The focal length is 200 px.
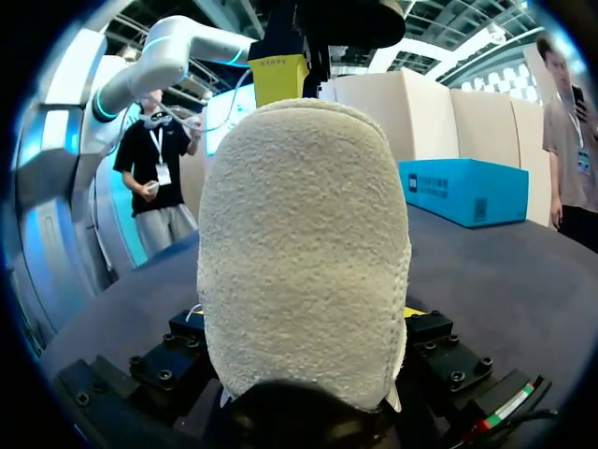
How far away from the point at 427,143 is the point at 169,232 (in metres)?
2.08

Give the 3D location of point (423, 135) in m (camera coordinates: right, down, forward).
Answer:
(0.982, -0.837, 1.381)

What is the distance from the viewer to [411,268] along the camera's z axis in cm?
20.8

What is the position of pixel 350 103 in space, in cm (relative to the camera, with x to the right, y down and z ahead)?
(37.1, -121.1, 157.0)

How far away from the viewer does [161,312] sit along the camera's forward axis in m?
0.15

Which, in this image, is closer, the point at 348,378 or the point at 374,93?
the point at 348,378

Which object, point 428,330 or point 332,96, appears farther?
point 332,96

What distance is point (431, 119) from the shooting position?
1363 millimetres

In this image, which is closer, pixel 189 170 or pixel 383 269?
pixel 383 269

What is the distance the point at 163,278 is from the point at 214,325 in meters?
0.25

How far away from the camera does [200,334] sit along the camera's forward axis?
6.7 cm

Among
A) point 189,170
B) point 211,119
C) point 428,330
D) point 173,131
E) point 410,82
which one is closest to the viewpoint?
point 428,330

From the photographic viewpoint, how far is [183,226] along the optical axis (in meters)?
1.02

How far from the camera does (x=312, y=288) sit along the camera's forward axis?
0.158 feet

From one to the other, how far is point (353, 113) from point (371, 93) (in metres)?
1.93

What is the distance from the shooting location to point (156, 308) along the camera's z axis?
153mm

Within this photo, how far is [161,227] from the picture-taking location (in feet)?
2.83

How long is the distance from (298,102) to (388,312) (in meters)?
0.07

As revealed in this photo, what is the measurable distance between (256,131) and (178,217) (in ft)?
3.99

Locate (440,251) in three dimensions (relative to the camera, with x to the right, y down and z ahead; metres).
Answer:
(0.185, 0.030, 0.238)

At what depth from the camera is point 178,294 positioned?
18.3 cm

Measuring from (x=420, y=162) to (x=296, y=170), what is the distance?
1.814ft

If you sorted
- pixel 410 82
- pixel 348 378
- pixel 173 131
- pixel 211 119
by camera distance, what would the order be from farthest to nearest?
pixel 211 119, pixel 410 82, pixel 173 131, pixel 348 378
